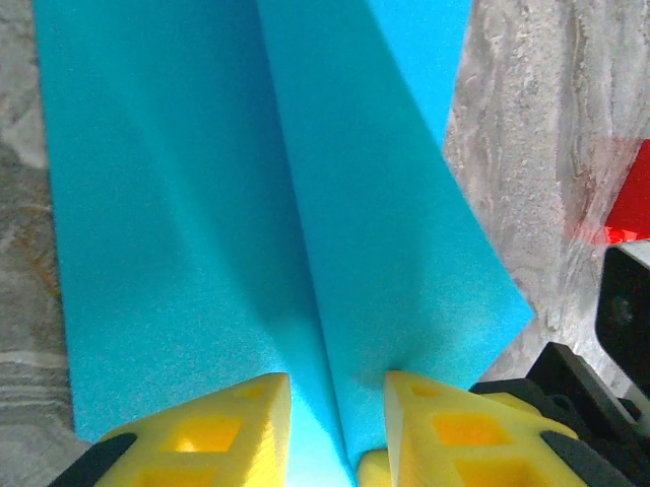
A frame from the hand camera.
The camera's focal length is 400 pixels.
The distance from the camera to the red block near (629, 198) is 28.3 cm.
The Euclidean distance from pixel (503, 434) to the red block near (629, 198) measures 29.5 cm.
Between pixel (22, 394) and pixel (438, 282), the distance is 8.2 cm.
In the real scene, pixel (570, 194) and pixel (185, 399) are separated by 22.0 cm, point to point.
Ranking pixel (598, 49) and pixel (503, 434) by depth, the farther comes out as pixel (598, 49).
